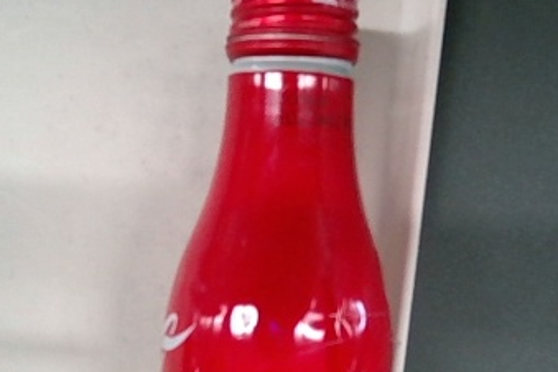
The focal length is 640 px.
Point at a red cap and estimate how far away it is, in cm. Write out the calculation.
Location: (292, 7)
Edges: (233, 9), (357, 12)
Size in the image = sqrt((357 - 233)**2 + (12 - 9)**2) = 124 px
Physical size ~ 2.4 cm
Depth = focal length * physical size / size in the image = 640 * 2.4 / 124 = 12.4 cm
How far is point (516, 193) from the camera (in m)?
0.186
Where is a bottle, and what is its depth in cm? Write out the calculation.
Location: (277, 339)
Edges: (172, 294), (386, 298)
Size in the image = sqrt((386 - 172)**2 + (298 - 294)**2) = 214 px
Physical size ~ 4.2 cm
Depth = focal length * physical size / size in the image = 640 * 4.2 / 214 = 12.6 cm
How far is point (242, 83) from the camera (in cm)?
12.2
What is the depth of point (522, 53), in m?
0.181
